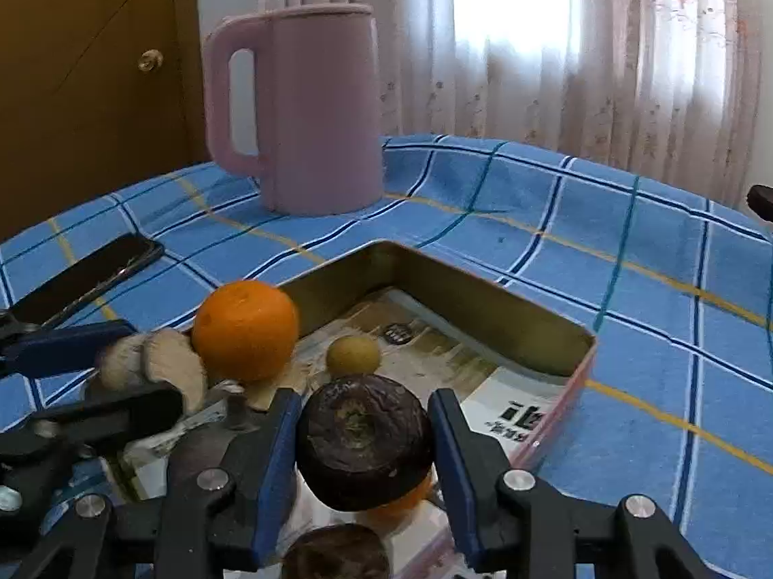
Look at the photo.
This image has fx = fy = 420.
Q: Scanning this photo from top to bottom, which of the orange fruit at (245,334) or the pink jug do you reach last?
1: the orange fruit
2: the pink jug
A: 1
Q: Pulled directly away from the camera, would the orange fruit at (245,334) lead the way ahead of the pink jug?
1: no
2: yes
A: 1
Q: The orange fruit at (245,334) would fall on which page of a book spread, left or right, if the image is printed mirrored?
1: right
2: left
A: 1
Q: If the arm reached for the image centre instead of the orange fruit at (245,334), which way would it need to shift to reach the orange fruit at (245,334), left or right?
1: left
2: right
A: 1
